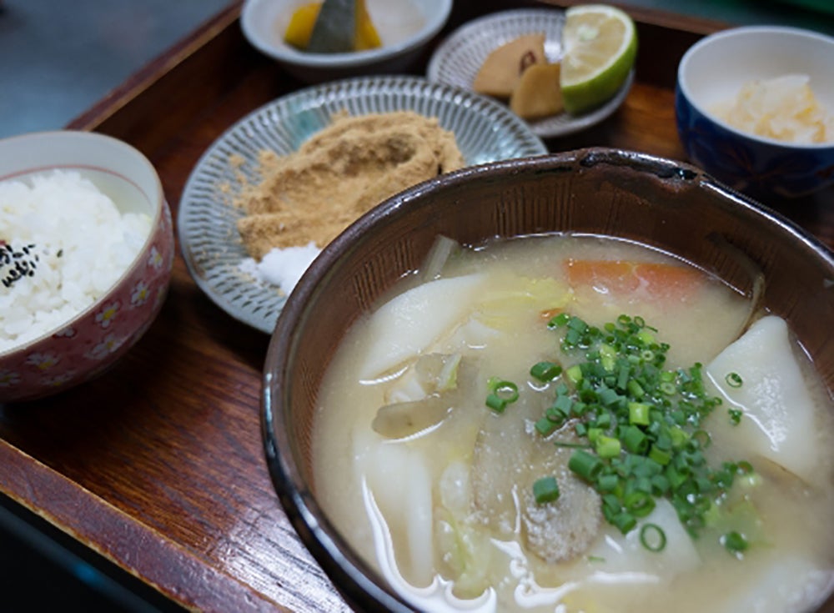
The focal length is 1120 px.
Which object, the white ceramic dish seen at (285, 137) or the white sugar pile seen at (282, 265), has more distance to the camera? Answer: white ceramic dish
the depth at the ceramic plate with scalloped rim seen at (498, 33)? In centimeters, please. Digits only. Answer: 58.4
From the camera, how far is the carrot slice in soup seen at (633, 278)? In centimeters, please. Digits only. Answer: 39.1
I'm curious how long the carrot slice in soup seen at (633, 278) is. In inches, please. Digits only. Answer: 1.9
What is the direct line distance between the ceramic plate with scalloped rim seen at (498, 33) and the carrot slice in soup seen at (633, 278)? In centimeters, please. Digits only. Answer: 23.7
